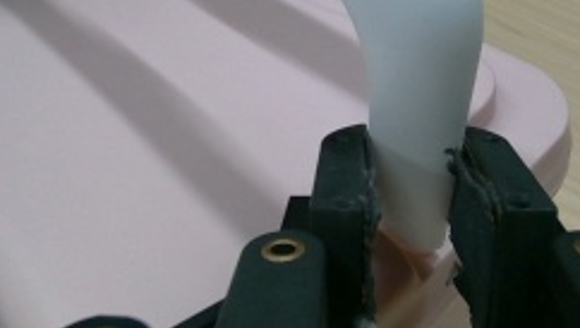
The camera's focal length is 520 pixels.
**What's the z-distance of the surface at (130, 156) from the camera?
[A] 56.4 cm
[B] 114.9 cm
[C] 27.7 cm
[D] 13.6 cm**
D

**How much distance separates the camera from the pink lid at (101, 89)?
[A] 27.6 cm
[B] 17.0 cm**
B

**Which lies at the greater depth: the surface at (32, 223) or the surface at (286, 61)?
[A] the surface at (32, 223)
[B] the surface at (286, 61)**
B

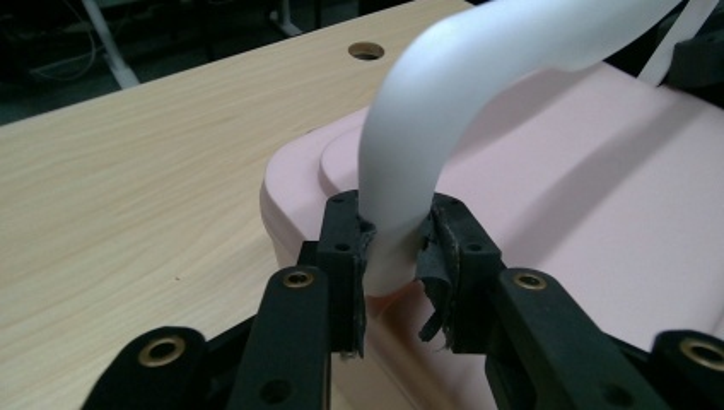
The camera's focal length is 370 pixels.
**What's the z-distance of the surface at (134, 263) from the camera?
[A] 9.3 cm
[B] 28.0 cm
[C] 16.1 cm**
B

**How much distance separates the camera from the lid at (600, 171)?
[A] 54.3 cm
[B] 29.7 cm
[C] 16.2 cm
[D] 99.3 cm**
C

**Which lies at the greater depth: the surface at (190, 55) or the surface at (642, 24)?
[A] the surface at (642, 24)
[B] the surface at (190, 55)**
B

